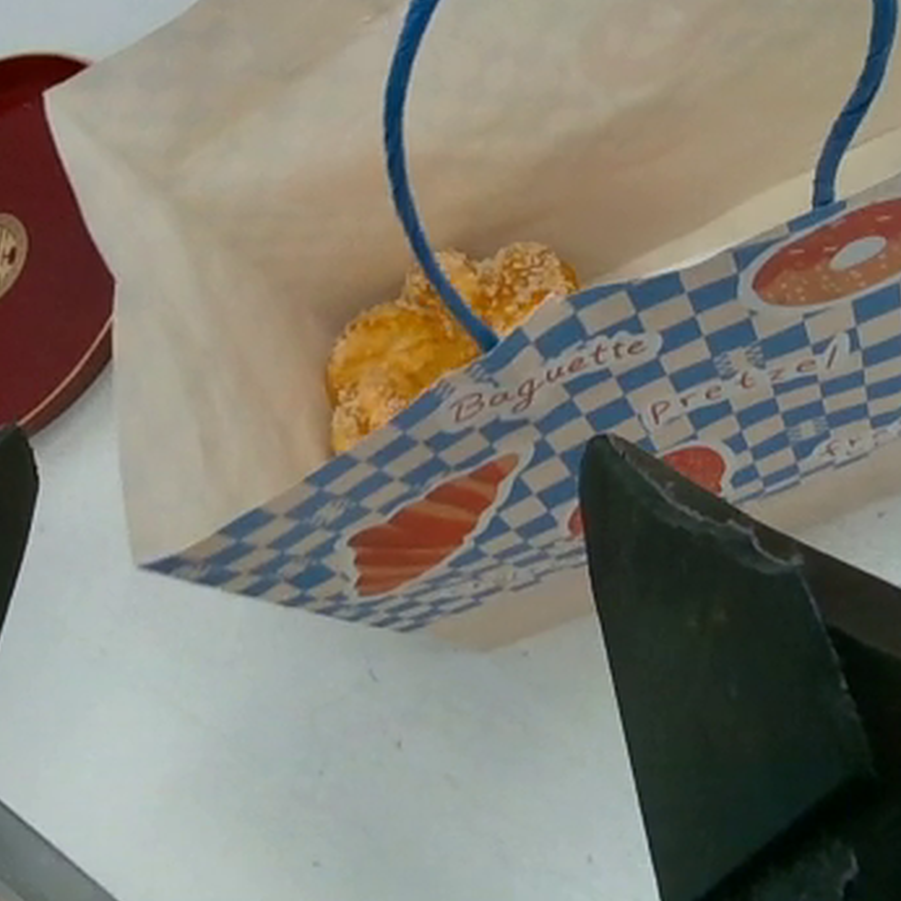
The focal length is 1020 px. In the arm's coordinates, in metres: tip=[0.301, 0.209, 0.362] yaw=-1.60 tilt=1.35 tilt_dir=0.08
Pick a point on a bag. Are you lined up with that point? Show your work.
Bag: at (626, 84)
Where the gripper would land, going straight down: (662, 696)
Error right in the image: about 0.032 m (measured parallel to the ground, though from here the point appears left of the landing spot)
Error up in the image: about 0.202 m
Image right, in the arm's axes = (cos(yaw), sin(yaw)) = (cos(-1.60), sin(-1.60)) = (-0.029, -1.000)
Image up, in the arm's axes = (-sin(yaw), cos(yaw)) = (1.000, -0.029)
Move = error right * image right + error up * image up = 0.032 * (-0.029, -1.000) + 0.202 * (1.000, -0.029) = (0.201, -0.038) m
New position = tip + move = (0.301, 0.209) + (0.201, -0.038) = (0.502, 0.171) m
Length of the move = sqrt(0.201^2 + (-0.038)^2) = 0.205 m
Lined up (within 0.02 m)? 0.205 >= 0.02, so no
